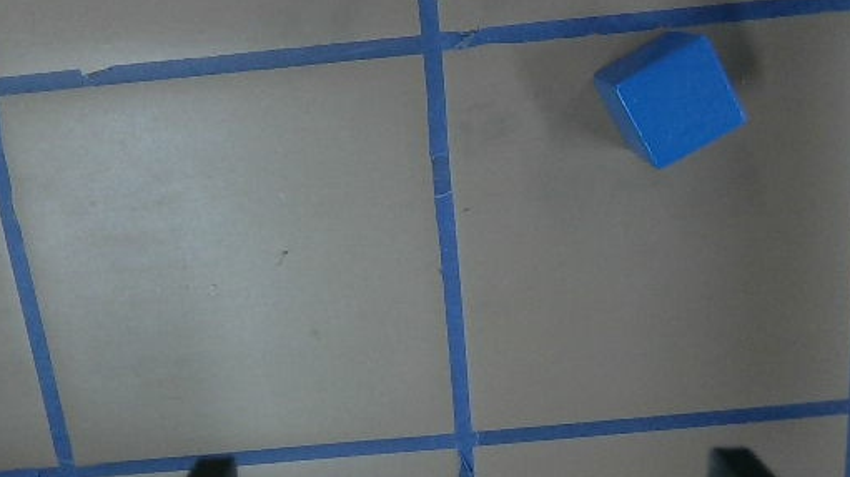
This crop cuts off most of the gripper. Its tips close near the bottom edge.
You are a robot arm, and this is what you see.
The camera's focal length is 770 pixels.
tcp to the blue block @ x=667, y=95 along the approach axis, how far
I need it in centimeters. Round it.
22 cm
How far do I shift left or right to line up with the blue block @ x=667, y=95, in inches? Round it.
4 in right
